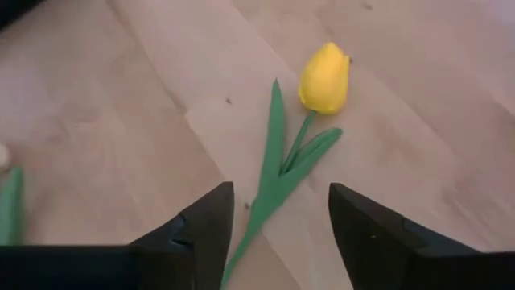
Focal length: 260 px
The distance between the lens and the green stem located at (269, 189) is 18 centimetres.
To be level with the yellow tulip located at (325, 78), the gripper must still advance 8 centimetres.
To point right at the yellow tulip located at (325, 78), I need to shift 3 centimetres to the right and 4 centimetres up.
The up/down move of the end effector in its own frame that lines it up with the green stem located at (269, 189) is 4 centimetres down.
